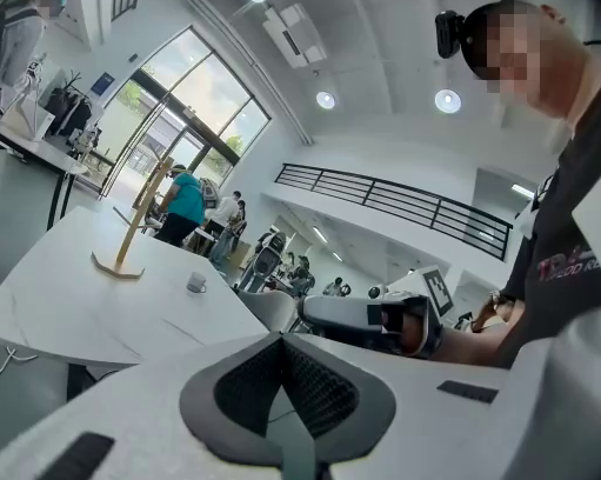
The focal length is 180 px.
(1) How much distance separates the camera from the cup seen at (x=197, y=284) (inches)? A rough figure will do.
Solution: 21 inches
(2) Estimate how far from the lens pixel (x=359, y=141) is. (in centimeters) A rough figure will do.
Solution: 459 centimeters
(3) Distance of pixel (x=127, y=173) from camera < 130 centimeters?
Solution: Nope
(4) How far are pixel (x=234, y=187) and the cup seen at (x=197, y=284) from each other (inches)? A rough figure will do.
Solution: 186 inches
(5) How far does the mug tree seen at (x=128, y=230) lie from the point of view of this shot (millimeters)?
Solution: 362 millimeters
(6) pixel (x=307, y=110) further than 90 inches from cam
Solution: Yep
